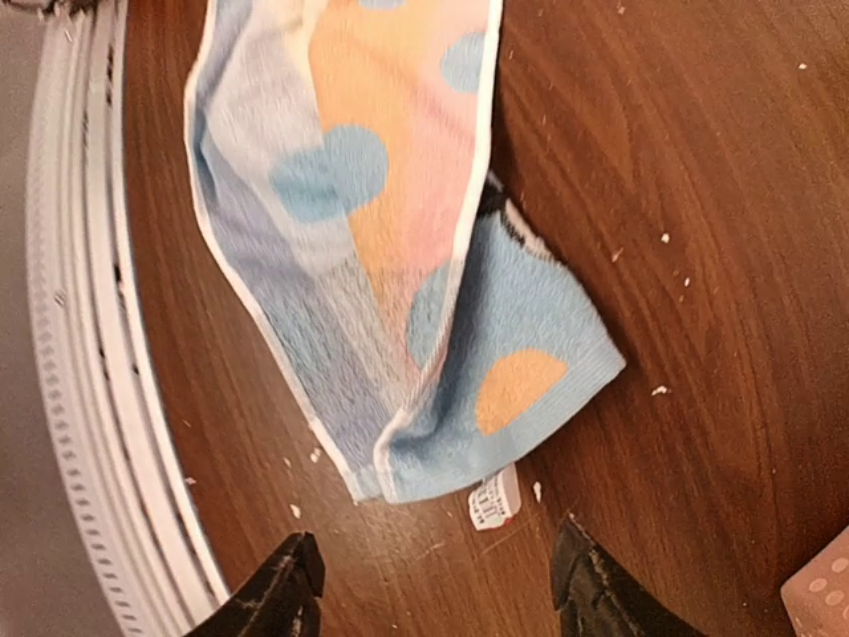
would 3.6 cm of forward travel leave the gripper short of the towel near column 438, row 345
Reply YES or NO. YES.
Which one, up or down in the camera frame, makes the tool point straight at the towel near column 438, row 345? Camera frame says up.
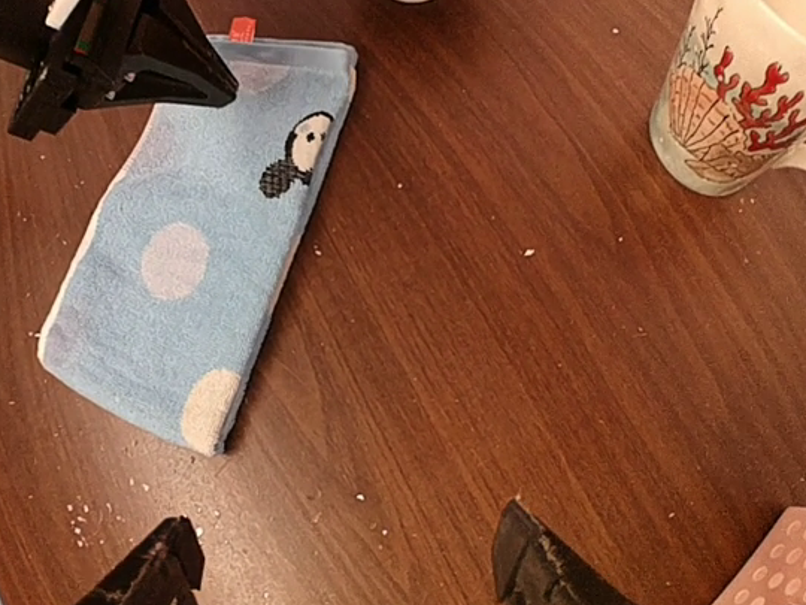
would 10 cm of forward travel leave the gripper short of the red tag near column 245, row 27
Reply YES or NO. YES.
Which one, up or down in the camera frame, makes the tool point straight at the red tag near column 245, row 27? Camera frame says up.
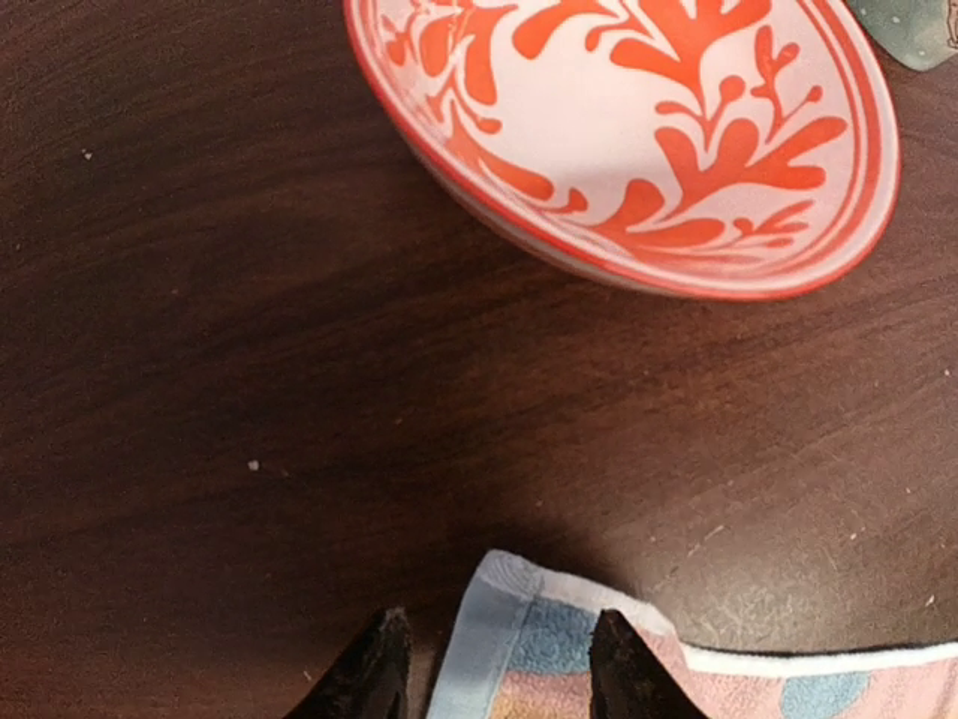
would 10 cm of forward travel leave the gripper short of the red-patterned bowl near column 699, row 149
Reply YES or NO. NO.
Which one, up or down in the camera frame, makes the tool point straight at the red-patterned bowl near column 699, row 149? Camera frame says up.
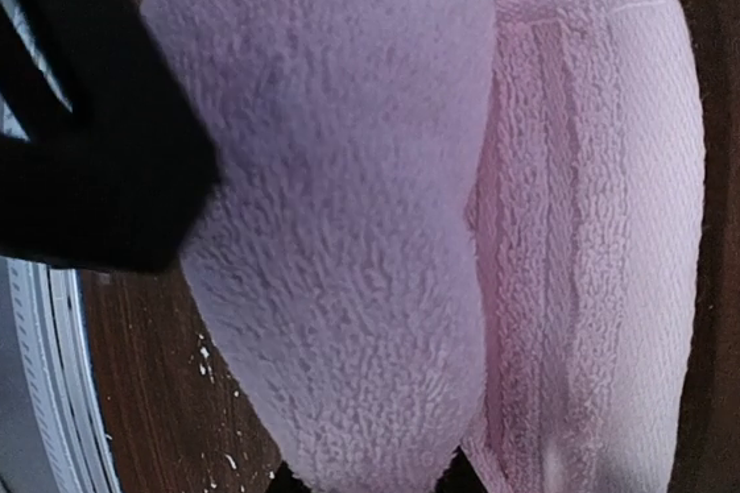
Which one, up or down in the camera frame, makes the tool point straight at the pale pink towel near column 587, row 214? Camera frame says up.
